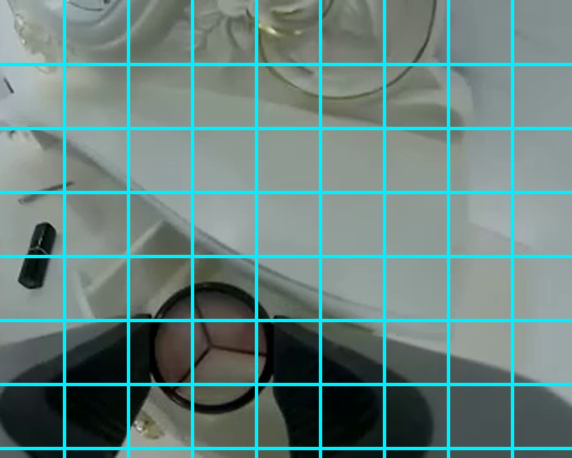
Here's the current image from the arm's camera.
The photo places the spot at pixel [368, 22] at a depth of 13 cm.
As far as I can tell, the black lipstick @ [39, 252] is 20 cm from the camera.
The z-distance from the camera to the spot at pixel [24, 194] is 27 cm.
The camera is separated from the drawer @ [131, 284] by 15 cm.
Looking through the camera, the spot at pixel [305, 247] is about 13 cm away.
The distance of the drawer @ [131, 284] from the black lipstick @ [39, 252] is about 15 cm.
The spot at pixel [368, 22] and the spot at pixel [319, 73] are 5 cm apart.
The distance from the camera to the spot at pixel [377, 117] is 17 cm.
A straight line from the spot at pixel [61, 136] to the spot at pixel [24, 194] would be 17 cm long.
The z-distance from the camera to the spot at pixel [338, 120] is 19 cm.
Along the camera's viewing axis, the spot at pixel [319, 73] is 16 cm out.
